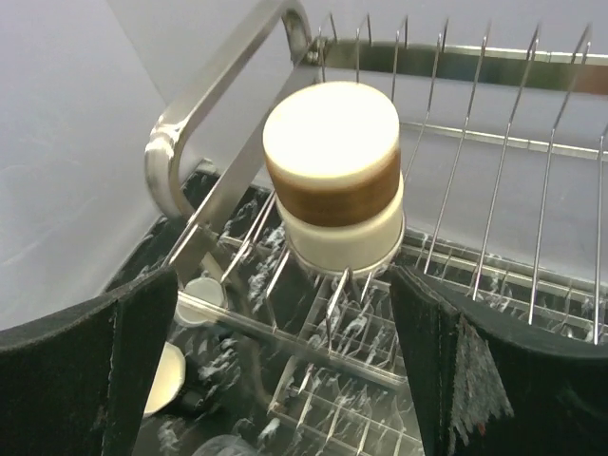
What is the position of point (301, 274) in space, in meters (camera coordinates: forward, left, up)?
(0.613, 0.005, -0.070)

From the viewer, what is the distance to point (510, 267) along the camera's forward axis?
19.86 inches

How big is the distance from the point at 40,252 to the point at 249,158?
490mm

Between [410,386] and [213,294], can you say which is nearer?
[410,386]

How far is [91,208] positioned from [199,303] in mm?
539

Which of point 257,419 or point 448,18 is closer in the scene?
point 448,18

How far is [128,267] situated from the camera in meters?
0.681

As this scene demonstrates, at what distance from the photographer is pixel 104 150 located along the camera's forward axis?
2.038 feet

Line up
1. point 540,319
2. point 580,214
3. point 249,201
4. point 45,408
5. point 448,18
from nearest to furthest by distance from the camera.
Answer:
point 45,408, point 448,18, point 580,214, point 540,319, point 249,201

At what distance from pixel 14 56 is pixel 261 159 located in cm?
41.8

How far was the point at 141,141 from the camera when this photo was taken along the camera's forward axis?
26.78 inches

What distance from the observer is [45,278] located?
0.601m

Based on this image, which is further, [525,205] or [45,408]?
[525,205]

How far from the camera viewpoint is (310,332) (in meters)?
0.557

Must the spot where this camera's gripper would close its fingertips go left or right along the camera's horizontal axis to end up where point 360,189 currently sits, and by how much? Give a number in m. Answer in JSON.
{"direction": "right", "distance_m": 0.033}

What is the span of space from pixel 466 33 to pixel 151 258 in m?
0.596

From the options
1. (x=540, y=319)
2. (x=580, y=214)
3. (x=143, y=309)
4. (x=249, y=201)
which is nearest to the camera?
(x=143, y=309)

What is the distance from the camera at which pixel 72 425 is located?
79 mm

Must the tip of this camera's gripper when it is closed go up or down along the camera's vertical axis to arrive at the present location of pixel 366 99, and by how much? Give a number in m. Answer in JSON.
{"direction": "up", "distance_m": 0.081}

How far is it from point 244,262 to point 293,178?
49.0 centimetres

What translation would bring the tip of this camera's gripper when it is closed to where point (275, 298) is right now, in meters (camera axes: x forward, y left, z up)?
(0.447, 0.038, -0.090)

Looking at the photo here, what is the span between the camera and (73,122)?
1.842 ft

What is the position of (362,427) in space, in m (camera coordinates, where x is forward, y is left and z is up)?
(0.476, -0.074, -0.251)

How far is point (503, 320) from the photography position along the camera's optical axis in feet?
0.296

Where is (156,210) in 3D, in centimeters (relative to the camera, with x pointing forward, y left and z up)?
(75.2, 30.0, 4.3)

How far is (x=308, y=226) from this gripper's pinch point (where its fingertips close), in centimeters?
5.1

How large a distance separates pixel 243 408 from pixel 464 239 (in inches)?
16.44
